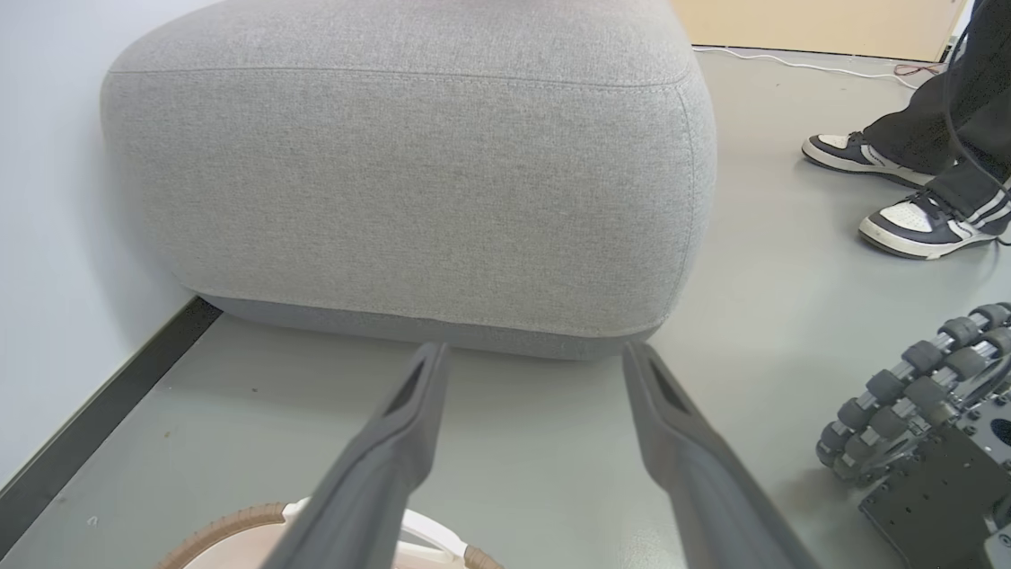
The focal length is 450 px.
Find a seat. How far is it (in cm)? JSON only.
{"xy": [418, 180], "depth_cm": 33.3}
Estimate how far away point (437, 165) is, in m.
0.33
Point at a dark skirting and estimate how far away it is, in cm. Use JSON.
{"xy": [86, 413], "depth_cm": 44.3}
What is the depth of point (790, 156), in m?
0.99
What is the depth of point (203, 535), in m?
0.24
